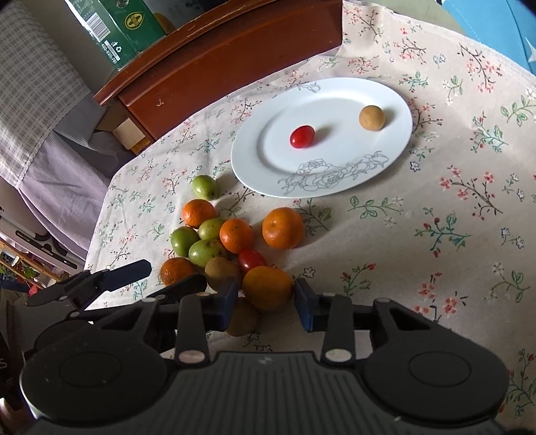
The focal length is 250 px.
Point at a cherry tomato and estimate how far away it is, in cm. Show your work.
Position in the image: (302, 136)
Opposite edges: (290, 137), (314, 137)
Span in pixels = 314 - 290 = 24 px
Real span ≈ 2.5 cm
Distance from the camera = focal length * real span / span in pixels = 250 * 2.5 / 24 = 26.0 cm
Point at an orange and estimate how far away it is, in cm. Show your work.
Position in the image: (283, 228)
Opposite edges: (262, 228), (304, 228)
Span in pixels = 304 - 262 = 42 px
Real span ≈ 3.3 cm
Distance from the camera = focal length * real span / span in pixels = 250 * 3.3 / 42 = 19.6 cm
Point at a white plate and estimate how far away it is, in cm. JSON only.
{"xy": [347, 154], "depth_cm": 22.1}
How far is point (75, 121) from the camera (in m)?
0.465
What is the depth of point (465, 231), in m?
0.136
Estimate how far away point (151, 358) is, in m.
0.052
